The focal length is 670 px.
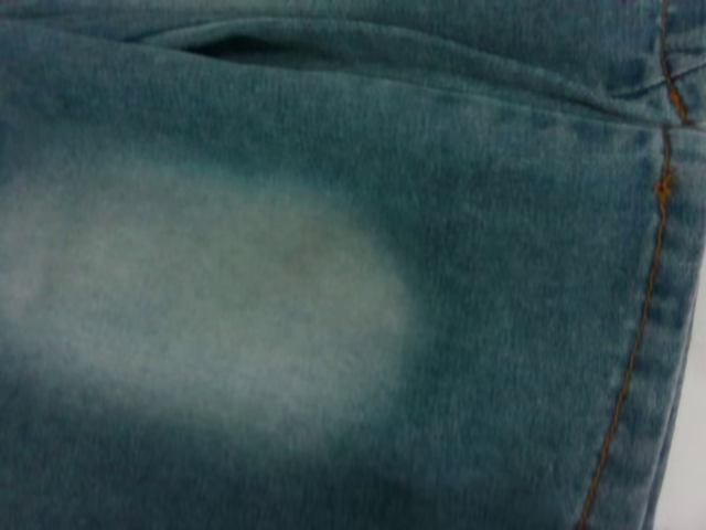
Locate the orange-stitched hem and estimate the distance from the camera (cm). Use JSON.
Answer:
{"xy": [651, 276], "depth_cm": 20.7}

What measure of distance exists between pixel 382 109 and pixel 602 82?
71mm

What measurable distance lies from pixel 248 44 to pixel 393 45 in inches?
2.05

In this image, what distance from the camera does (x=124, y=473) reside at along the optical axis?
0.22 meters

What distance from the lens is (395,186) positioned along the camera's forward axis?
225 mm

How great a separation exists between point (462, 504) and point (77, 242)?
6.45 inches

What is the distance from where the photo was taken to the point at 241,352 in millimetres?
226

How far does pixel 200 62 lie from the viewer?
231 mm

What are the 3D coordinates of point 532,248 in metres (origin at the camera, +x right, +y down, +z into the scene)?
(0.055, -0.006, 0.215)

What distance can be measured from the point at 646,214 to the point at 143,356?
171mm

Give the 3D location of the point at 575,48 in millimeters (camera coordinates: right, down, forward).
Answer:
(70, -71, 218)

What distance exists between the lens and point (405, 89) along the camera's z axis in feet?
0.73

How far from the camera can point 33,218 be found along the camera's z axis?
255 millimetres

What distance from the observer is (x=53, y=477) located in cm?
22.4

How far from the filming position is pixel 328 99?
22.5cm
